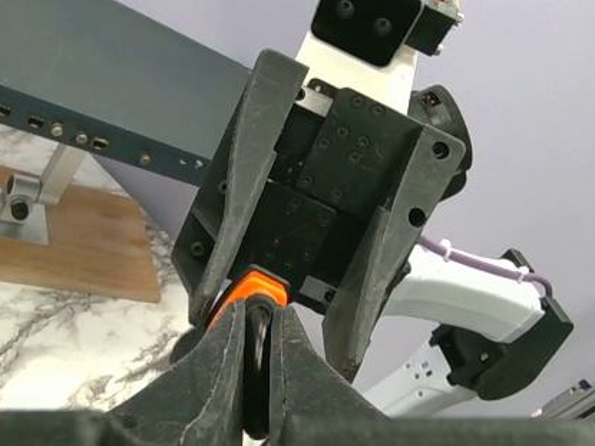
> Which is farther from the spot the photo was taken from, point (538, 223) or point (245, 377)? Reply in plain English.
Between point (538, 223) and point (245, 377), the one lying at greater depth is point (538, 223).
> Which is farther from the spot the photo was taken from, point (496, 155) or point (432, 22)? Reply in plain English.
Between point (496, 155) and point (432, 22), the one lying at greater depth is point (496, 155).
> Which is farther from the spot the photo was taken from, point (534, 288) or point (382, 122)? Reply in plain English.
Between point (534, 288) and point (382, 122), the one lying at greater depth is point (534, 288).
> Need depth of point (344, 27) from the camera. I need it in cm. Reply in plain English.
Point (344, 27) lies at roughly 25.5 centimetres from the camera.
> In three-dimensional space, how far apart are point (245, 377) and point (538, 223) (cm)? Reply in plain English.
Measured in 3D, the distance from point (245, 377) to point (538, 223) is 77.9 centimetres.
